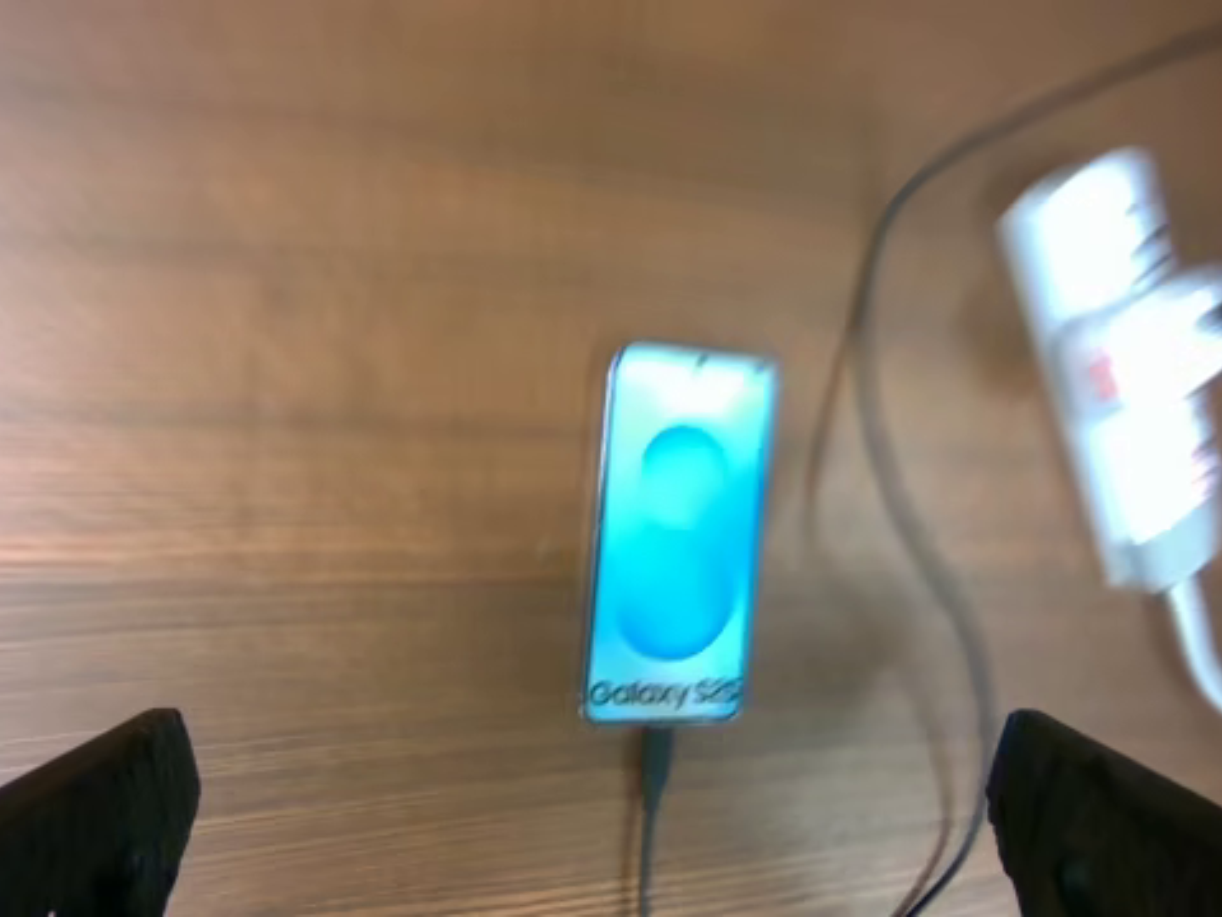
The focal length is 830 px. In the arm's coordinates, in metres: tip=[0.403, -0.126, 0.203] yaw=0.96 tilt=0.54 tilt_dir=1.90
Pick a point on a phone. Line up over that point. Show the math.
Phone: pixel (688, 396)
Going straight down, the gripper lands at: (398, 537)
Error right in the picture ≈ 0.110 m
Error up in the picture ≈ 0.054 m
Picture right, in the arm's axes = (cos(yaw), sin(yaw)) = (cos(0.96), sin(0.96)) = (0.574, 0.819)
Picture up, in the arm's axes = (-sin(yaw), cos(yaw)) = (-0.819, 0.574)
Move = error right * picture right + error up * picture up = 0.110 * (0.574, 0.819) + 0.054 * (-0.819, 0.574) = (0.019, 0.121) m
New position = tip + move = (0.403, -0.126) + (0.019, 0.121) = (0.422, -0.005) m
Distance to move = sqrt(0.019^2 + 0.121^2) = 0.122 m
Lined up before the move (within 0.02 m)? 0.122 >= 0.02, so no
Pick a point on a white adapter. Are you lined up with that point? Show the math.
White adapter: pixel (1136, 342)
Going straight down, the gripper lands at: (398, 537)
Error right in the picture ≈ 0.298 m
Error up in the picture ≈ 0.080 m
Picture right, in the arm's axes = (cos(yaw), sin(yaw)) = (cos(0.96), sin(0.96)) = (0.574, 0.819)
Picture up, in the arm's axes = (-sin(yaw), cos(yaw)) = (-0.819, 0.574)
Move = error right * picture right + error up * picture up = 0.298 * (0.574, 0.819) + 0.080 * (-0.819, 0.574) = (0.106, 0.290) m
New position = tip + move = (0.403, -0.126) + (0.106, 0.290) = (0.509, 0.164) m
Distance to move = sqrt(0.106^2 + 0.290^2) = 0.309 m
Lined up (within 0.02 m)? 0.309 >= 0.02, so no
